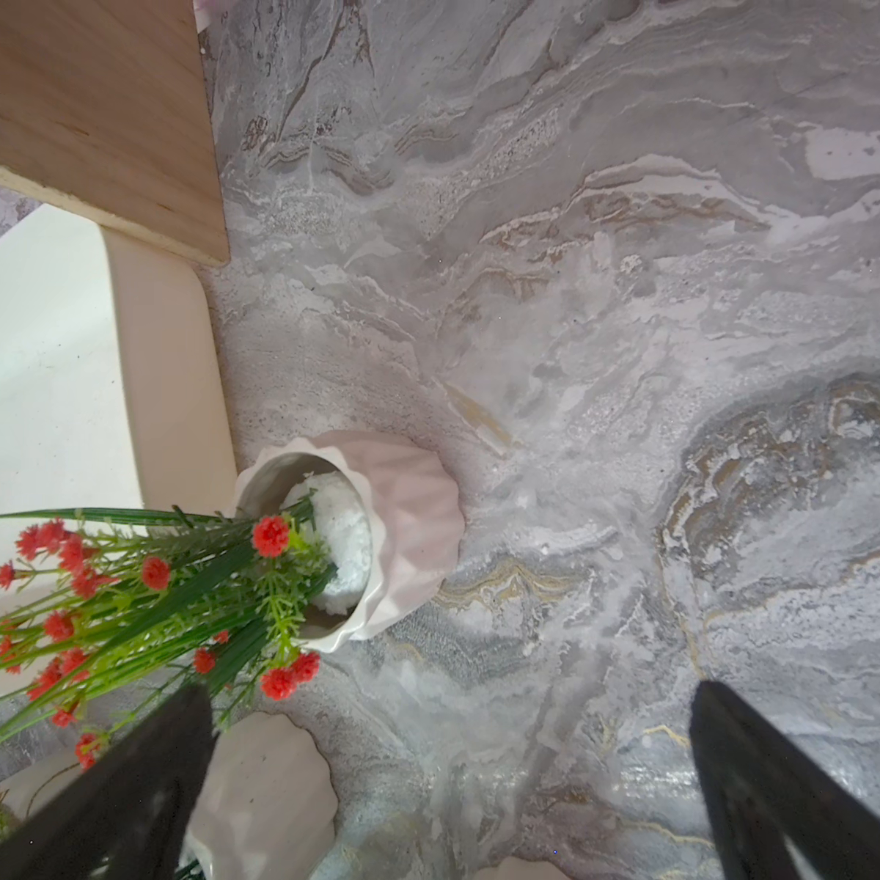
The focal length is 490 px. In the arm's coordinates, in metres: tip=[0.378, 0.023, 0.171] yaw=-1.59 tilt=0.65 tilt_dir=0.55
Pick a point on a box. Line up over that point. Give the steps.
Box: at (166, 364)
Spot straight below the gripper: (571, 566)
Error right in the picture ≈ -0.221 m
Error up in the picture ≈ 0.099 m
Picture right, in the arm's axes = (cos(yaw), sin(yaw)) = (cos(-1.59), sin(-1.59)) = (-0.019, -1.000)
Picture up, in the arm's axes = (-sin(yaw), cos(yaw)) = (1.000, -0.019)
Move = error right * picture right + error up * picture up = -0.221 * (-0.019, -1.000) + 0.099 * (1.000, -0.019) = (0.103, 0.219) m
Target = tip + move = (0.378, 0.023) + (0.103, 0.219) = (0.481, 0.242) m
Length of the move = sqrt(0.103^2 + 0.219^2) = 0.242 m
Already lined up (within 0.02 m)? 0.242 >= 0.02, so no
